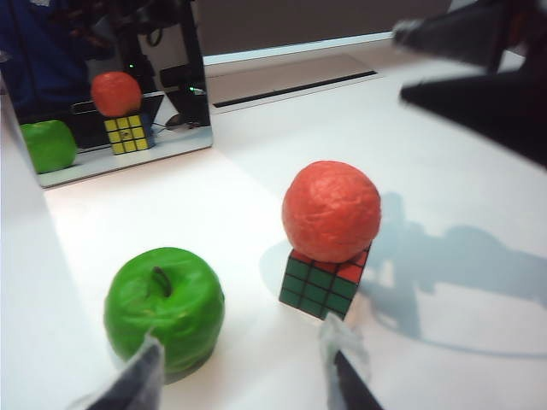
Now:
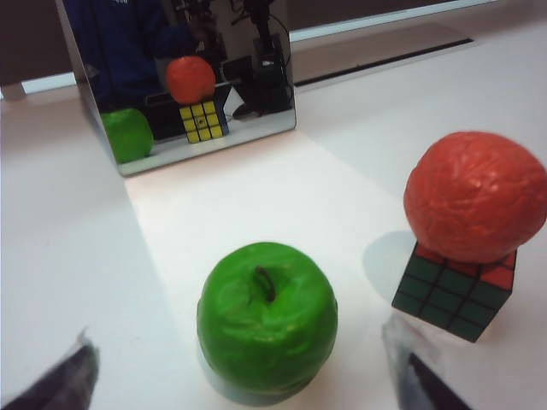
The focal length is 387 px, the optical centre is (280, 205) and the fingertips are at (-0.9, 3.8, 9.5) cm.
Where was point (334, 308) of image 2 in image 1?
[219, 299]
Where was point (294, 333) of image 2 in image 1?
[183, 319]
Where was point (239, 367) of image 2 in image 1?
[136, 349]
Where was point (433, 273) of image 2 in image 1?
[304, 272]
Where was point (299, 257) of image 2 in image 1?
[194, 259]
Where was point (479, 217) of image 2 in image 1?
[326, 226]
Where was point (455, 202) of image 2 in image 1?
[309, 215]
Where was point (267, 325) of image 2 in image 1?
[160, 314]
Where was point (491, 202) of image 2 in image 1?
[333, 216]
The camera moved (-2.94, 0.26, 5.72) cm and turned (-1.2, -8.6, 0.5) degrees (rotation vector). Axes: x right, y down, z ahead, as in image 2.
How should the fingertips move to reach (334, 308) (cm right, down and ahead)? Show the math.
In image 1: (219, 299)
Lens distortion: small
With the camera's turn undone = (219, 299) rotated by (1.2, 8.6, -0.5) degrees = (279, 290)
Parallax in x = 279 - 334 = -55 px
Pixels from centre = 279 - 280 = -1 px
Depth = (focal length × move right - pixels from centre × move ahead) / parallax = (387 × (-2.94) - (-1) × 5.72) / (-55) = (-1137.78 - (-5.72)) / (-55) = -1132.06 / (-55) = 20.6 cm
Right of the camera = (x - centre x) × depth / focal length = (334 - 280) × 20.6 / 387 = 2.9 cm
Down from the camera = (y - centre y) × depth / focal length = (308 - 205) × 20.6 / 387 = 5.5 cm
Offset = (right, down, depth) - fingertips = (2.9, 5.5, 20.6) - (-0.9, 3.8, 9.5) = (3.8, 1.7, 11.1) cm
If I closed now, would that point be between the fingertips? no
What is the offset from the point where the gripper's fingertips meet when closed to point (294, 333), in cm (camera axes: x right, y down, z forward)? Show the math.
In image 1: (183, 319)
Lens distortion: small
With the camera's turn undone = (183, 319) rotated by (1.2, 8.6, -0.5) degrees = (244, 308)
Parallax in x = 244 - 294 = -50 px
Pixels from centre = 244 - 280 = -36 px
Depth = (focal length × move right - pixels from centre × move ahead) / parallax = (387 × (-2.94) - (-36) × 5.72) / (-50) = (-1137.78 - (-205.92)) / (-50) = -931.86 / (-50) = 18.6 cm
Right of the camera = (x - centre x) × depth / focal length = (294 - 280) × 18.6 / 387 = 0.7 cm
Down from the camera = (y - centre y) × depth / focal length = (333 - 205) × 18.6 / 387 = 6.2 cm
Offset = (right, down, depth) - fingertips = (0.7, 6.2, 18.6) - (-0.9, 3.8, 9.5) = (1.6, 2.4, 9.1) cm
If I closed now, would that point be between the fingertips? no
